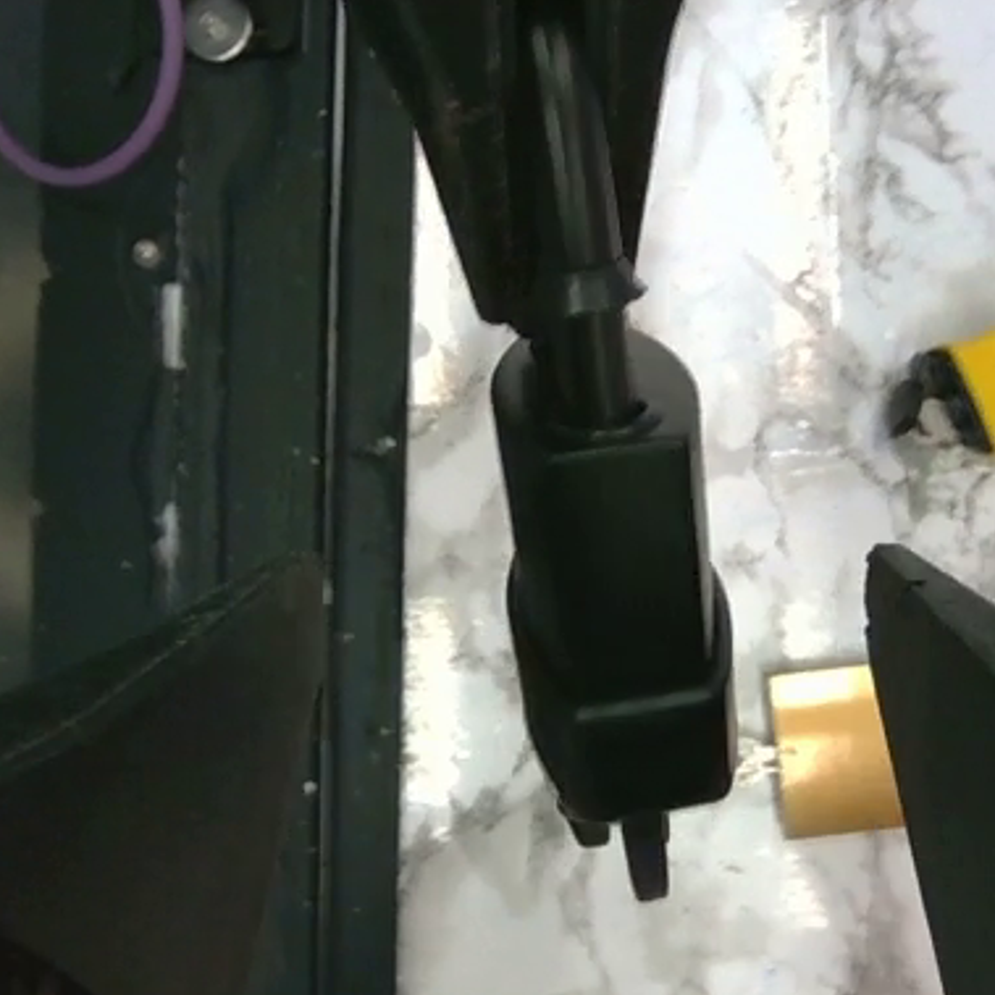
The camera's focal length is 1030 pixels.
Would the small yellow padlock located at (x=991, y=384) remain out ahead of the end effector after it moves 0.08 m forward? Yes.
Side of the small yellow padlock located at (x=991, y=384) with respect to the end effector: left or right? right
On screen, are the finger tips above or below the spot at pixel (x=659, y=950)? Above.
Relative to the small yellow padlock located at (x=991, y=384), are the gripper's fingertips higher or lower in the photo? Lower.
